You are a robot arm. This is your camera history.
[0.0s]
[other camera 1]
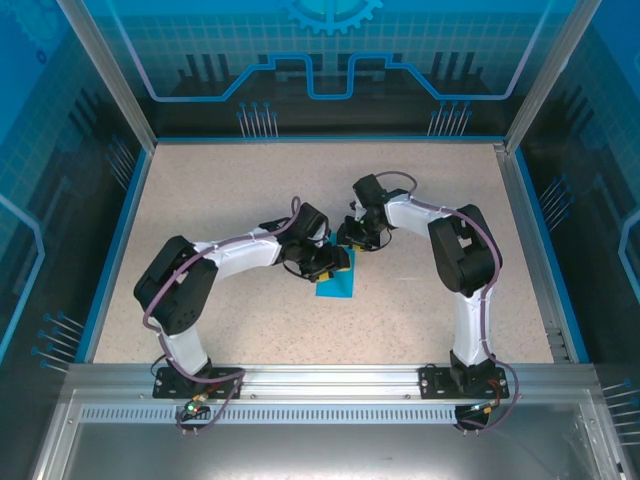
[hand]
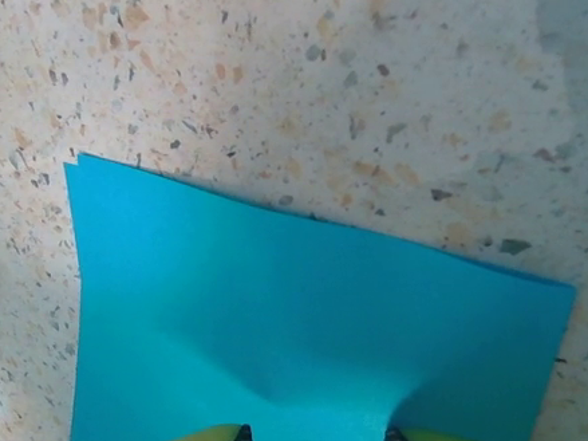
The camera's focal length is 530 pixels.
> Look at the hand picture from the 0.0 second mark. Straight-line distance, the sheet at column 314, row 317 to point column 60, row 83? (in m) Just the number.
0.066
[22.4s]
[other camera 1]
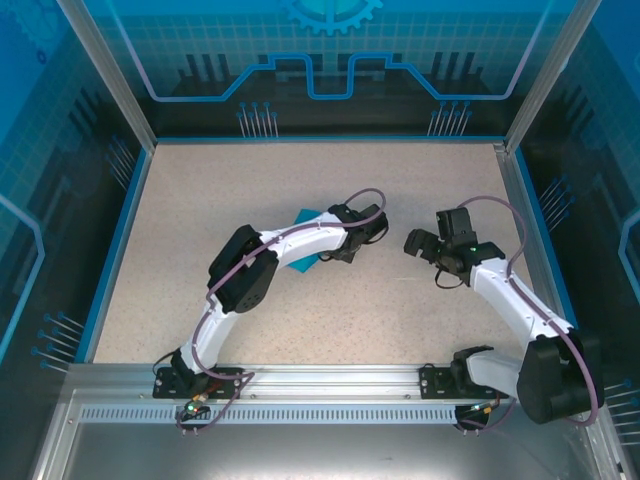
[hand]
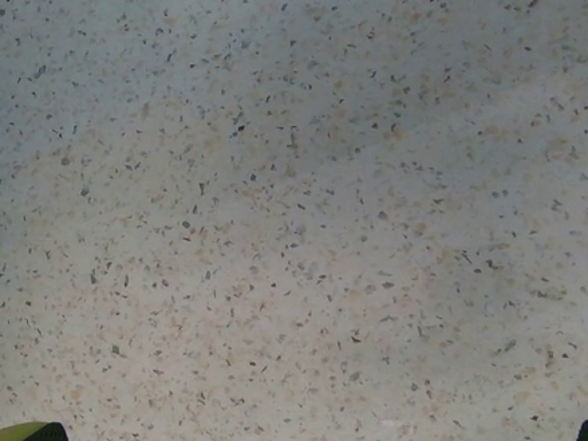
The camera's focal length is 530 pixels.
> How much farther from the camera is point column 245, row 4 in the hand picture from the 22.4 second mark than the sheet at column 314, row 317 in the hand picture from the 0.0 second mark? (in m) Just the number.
0.125
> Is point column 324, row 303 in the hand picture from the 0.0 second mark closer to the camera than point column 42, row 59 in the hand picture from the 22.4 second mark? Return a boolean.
True
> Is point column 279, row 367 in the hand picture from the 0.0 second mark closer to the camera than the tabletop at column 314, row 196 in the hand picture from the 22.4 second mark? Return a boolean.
True
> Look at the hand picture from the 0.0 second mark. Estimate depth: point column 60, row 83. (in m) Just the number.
0.103
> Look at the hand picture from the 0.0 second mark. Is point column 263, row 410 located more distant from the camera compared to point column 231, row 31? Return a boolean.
True
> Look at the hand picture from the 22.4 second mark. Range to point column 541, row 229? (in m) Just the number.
0.169
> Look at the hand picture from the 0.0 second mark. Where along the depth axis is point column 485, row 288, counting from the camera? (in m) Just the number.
0.072
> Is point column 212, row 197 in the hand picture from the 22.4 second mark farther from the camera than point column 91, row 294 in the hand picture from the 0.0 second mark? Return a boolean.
True
